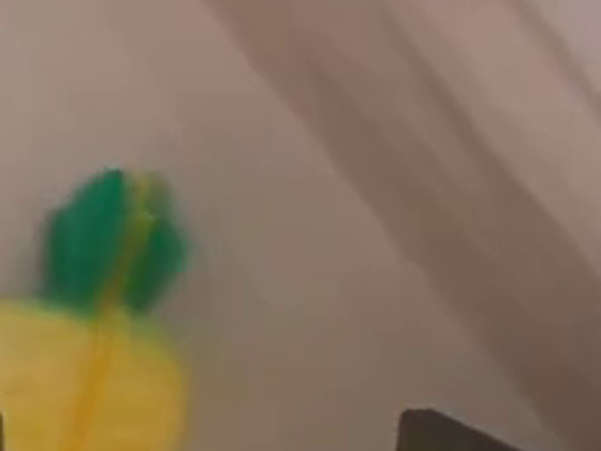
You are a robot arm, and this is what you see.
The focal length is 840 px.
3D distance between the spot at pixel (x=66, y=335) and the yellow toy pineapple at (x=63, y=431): 16 mm.
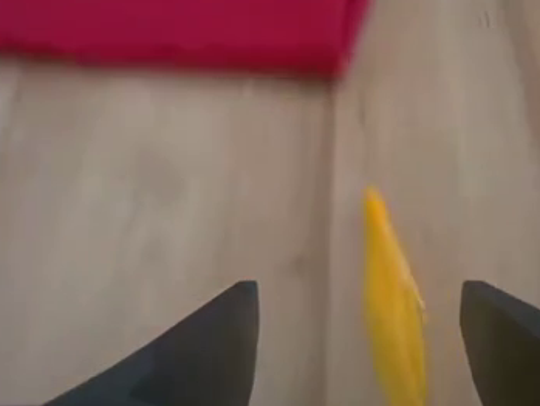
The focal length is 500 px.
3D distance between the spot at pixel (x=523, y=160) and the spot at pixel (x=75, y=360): 158 mm.
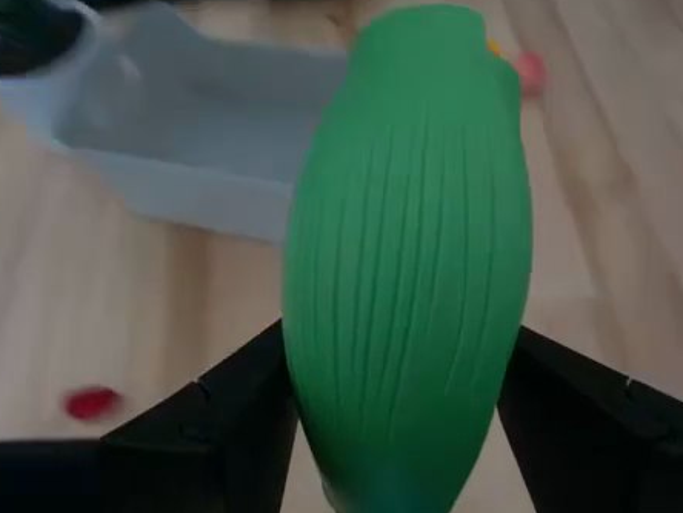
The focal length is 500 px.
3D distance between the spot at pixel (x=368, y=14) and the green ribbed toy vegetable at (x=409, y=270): 451 mm.
